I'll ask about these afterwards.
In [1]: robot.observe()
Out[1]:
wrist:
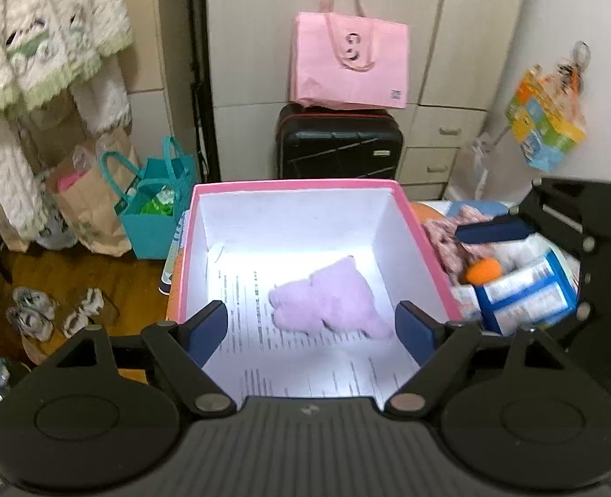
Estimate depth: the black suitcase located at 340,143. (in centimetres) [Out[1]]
85.8 centimeters.
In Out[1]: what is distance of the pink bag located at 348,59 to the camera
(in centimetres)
77.8 centimeters.
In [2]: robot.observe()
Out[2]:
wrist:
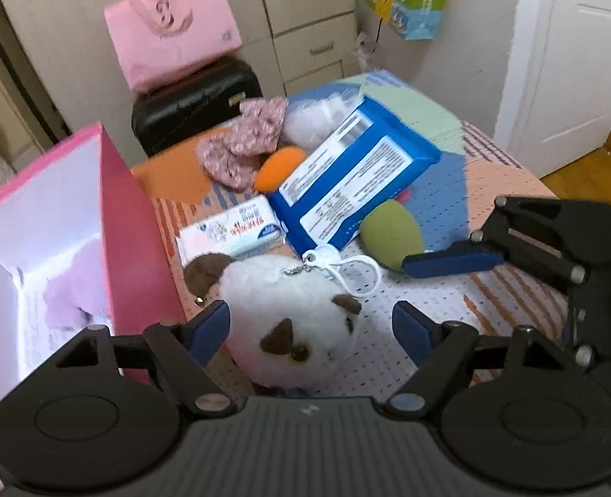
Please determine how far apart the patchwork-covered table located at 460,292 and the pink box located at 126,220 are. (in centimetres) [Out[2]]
23.8 centimeters.
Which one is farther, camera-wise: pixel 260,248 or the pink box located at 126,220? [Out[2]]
Pixel 260,248.
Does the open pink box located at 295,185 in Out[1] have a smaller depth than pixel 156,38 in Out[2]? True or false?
True.
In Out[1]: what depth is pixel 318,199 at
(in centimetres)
33.1 centimeters.
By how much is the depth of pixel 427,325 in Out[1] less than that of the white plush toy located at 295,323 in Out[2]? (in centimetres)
5.0 centimeters.
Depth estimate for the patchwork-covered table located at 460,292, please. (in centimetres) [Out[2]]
21.9 centimeters.
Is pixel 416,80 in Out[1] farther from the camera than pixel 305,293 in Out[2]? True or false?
True.
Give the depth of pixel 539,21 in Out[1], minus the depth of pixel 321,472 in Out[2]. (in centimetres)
67.2 centimeters.
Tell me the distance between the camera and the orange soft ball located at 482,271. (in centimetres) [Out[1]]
36.0 centimeters.
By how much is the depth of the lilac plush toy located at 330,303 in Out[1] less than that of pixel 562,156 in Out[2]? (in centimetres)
66.1 centimeters.
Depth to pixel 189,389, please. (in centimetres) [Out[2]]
6.7 centimeters.
